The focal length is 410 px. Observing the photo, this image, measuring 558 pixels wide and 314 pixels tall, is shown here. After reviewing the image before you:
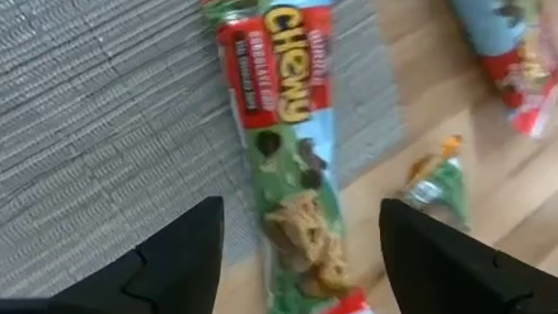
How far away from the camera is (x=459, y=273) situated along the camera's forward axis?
0.233 ft

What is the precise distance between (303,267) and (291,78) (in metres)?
0.061

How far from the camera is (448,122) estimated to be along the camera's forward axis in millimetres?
178

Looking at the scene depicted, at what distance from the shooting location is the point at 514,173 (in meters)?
0.215

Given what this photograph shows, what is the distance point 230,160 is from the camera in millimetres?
132

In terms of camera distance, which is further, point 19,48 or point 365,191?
point 365,191

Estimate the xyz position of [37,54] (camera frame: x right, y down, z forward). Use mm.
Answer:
(-59, -25, 98)

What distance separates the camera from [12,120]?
9.9 centimetres

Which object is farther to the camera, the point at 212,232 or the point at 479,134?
the point at 479,134

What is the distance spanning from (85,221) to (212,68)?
0.187 ft

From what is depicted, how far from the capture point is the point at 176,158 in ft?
0.403

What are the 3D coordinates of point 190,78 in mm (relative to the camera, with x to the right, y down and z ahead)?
(-26, -23, 118)

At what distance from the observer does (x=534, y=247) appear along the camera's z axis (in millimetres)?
248

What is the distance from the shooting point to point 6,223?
10.5 cm

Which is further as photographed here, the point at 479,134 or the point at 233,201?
the point at 479,134

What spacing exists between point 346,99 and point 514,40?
73 millimetres

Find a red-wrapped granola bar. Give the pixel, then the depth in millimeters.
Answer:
(287, 145), 119 millimeters

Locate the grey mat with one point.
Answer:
[13, 94]

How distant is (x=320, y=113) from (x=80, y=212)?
74 millimetres
